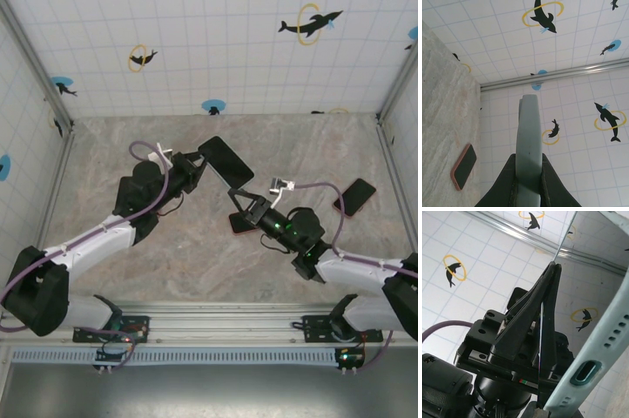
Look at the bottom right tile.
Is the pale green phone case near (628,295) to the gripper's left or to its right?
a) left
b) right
b) right

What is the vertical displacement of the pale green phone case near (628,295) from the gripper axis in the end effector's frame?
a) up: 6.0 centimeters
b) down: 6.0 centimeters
a) up: 6.0 centimeters

